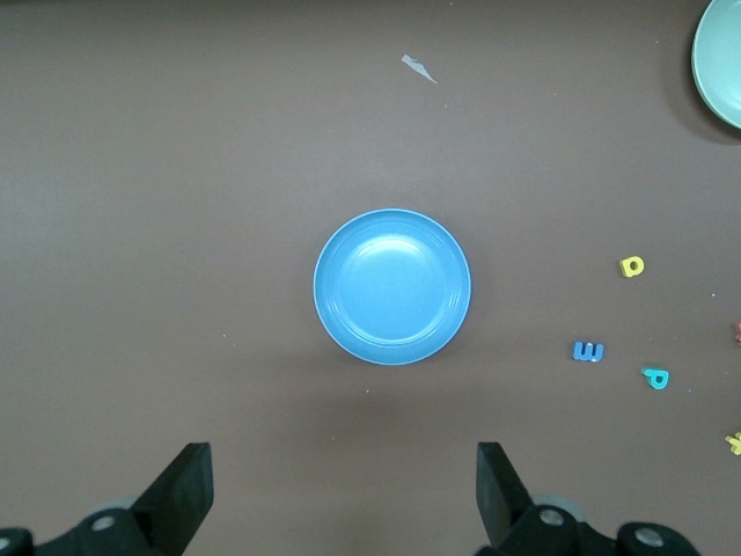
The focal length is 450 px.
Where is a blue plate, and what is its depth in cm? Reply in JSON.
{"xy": [391, 286], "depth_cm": 58.3}
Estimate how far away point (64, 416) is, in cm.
62.3
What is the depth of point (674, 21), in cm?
54.8
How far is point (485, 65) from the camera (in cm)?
56.2
